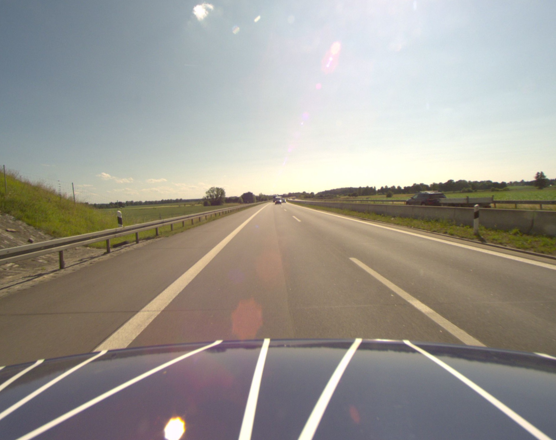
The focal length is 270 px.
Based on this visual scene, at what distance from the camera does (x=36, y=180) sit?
16365mm

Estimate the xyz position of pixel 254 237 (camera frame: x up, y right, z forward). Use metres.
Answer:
(-0.74, -1.07, 12.03)

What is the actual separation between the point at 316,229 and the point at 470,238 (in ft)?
21.9

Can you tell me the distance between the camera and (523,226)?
8901mm

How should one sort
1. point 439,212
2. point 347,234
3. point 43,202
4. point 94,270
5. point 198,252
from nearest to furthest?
point 94,270
point 198,252
point 347,234
point 439,212
point 43,202

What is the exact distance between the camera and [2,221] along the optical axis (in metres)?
11.6

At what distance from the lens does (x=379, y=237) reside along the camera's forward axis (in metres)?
11.3

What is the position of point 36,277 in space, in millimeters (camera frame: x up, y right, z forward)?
(-1761, -7450, 8169)

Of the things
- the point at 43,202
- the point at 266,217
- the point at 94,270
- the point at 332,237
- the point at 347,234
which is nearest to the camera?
the point at 94,270

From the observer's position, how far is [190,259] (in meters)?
7.87

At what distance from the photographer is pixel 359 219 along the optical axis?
2035 centimetres

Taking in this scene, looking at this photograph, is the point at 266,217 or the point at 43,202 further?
the point at 266,217

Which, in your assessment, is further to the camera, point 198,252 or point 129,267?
point 198,252

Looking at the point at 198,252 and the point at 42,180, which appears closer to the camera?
the point at 198,252

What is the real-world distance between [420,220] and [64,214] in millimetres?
19285

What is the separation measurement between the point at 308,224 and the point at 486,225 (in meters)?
8.92

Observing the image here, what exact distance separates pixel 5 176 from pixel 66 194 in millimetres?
3075

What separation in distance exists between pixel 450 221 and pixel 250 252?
30.3ft

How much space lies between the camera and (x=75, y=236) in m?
12.8

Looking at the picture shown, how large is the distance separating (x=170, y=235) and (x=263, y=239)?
208 inches

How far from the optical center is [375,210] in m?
21.1

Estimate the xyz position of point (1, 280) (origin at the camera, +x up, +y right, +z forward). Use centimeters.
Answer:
(-180, -831, 791)

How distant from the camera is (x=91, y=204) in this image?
1962 centimetres
